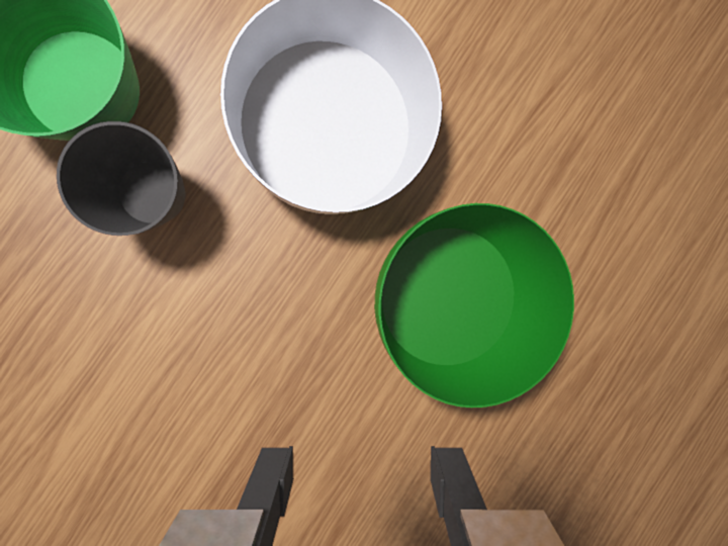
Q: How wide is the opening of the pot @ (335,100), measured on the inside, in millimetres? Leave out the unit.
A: 128
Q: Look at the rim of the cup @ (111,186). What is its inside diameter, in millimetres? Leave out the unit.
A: 58
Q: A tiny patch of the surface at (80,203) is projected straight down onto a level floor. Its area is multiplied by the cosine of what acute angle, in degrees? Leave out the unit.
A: 84
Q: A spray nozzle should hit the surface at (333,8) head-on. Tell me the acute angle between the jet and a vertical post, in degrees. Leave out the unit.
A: 88
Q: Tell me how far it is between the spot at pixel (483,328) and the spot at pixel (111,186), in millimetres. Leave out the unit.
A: 280
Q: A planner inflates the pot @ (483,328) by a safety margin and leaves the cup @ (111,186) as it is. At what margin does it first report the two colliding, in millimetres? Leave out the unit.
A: 128
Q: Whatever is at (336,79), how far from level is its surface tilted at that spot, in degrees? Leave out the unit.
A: 0
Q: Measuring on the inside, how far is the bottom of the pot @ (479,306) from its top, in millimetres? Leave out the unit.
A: 59
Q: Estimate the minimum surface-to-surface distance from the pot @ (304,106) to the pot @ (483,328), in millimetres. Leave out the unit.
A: 24
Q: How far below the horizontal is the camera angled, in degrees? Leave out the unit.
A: 81
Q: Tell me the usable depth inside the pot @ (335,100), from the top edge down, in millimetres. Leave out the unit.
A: 61
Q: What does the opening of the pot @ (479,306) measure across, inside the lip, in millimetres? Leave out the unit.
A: 129
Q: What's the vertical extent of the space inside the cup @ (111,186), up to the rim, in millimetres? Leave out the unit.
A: 64
